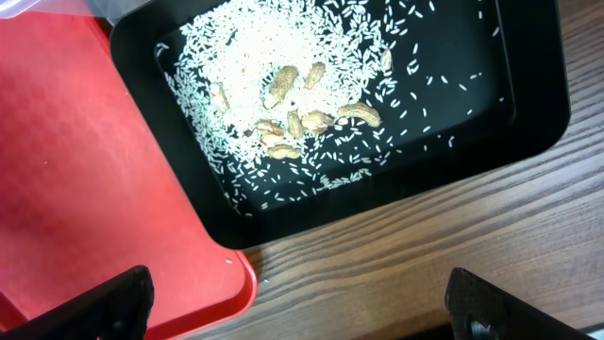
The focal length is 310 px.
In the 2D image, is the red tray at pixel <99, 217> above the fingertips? Yes.
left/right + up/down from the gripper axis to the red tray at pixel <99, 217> Left 19 centimetres, down 9 centimetres.
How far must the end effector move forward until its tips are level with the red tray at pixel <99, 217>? 17 centimetres.
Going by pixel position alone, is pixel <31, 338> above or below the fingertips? Below.
